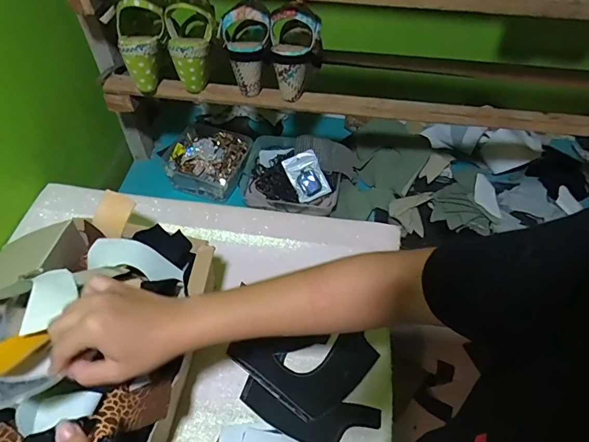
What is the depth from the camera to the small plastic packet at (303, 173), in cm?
84.7
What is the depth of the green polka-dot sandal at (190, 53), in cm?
68.8
